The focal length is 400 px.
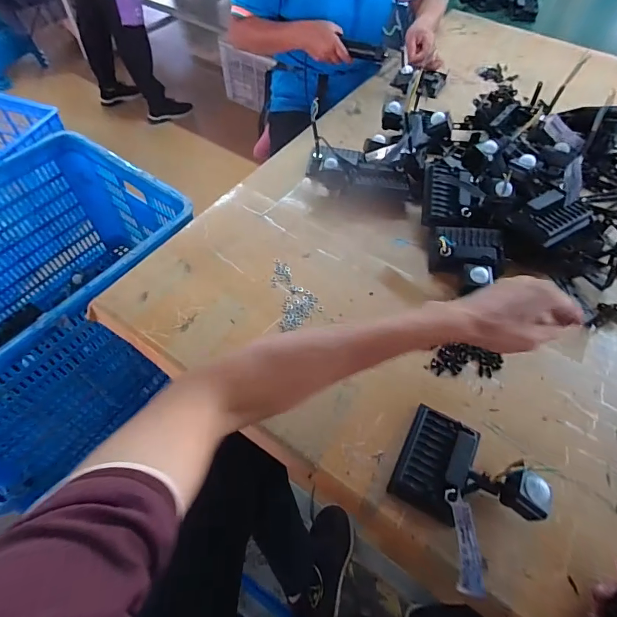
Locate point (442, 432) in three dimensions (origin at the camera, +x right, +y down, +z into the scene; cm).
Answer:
(15.1, 14.0, 45.0)

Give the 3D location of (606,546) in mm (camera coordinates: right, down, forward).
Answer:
(306, 244, 417)

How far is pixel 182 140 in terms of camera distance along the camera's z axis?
232.9 centimetres

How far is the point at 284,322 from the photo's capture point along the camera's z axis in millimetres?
545

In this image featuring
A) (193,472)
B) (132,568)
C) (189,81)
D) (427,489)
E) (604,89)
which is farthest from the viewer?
(189,81)

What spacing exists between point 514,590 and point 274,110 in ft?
3.874

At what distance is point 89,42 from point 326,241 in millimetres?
2175

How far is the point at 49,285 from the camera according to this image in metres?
1.055

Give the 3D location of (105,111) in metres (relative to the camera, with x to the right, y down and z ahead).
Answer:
(-1.177, -1.141, 2.271)

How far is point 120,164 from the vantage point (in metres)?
0.817

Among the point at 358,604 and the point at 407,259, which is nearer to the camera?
the point at 407,259

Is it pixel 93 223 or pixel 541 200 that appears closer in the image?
pixel 541 200

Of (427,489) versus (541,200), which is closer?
(427,489)

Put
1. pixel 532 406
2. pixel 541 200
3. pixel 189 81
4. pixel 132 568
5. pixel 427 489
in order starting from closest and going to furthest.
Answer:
pixel 132 568, pixel 427 489, pixel 532 406, pixel 541 200, pixel 189 81

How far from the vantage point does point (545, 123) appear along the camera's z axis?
0.629 meters

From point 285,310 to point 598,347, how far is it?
429 mm

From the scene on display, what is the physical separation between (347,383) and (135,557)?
12.42 inches

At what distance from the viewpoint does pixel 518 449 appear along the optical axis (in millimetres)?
469

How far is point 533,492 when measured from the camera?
39.4 cm

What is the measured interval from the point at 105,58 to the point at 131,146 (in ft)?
1.599

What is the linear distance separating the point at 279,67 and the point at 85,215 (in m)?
0.675

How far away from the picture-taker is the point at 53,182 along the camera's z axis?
924 mm

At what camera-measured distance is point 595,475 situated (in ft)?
1.503
